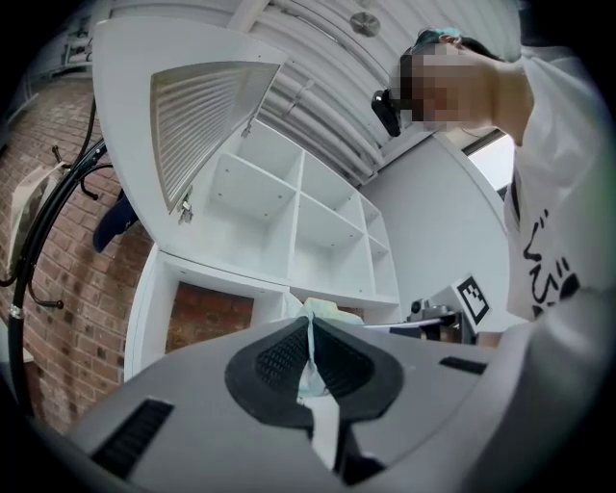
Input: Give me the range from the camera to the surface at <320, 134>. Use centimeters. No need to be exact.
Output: Looks like 105 cm.
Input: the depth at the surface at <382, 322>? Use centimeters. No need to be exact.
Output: Maybe 74 cm.
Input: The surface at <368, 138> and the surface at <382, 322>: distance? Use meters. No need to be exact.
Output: That's roughly 1.80 m.
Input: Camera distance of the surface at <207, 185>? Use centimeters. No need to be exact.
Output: About 37 cm.
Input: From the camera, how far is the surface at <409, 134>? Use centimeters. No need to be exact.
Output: 113 cm from the camera.
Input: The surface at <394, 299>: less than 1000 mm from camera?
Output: yep
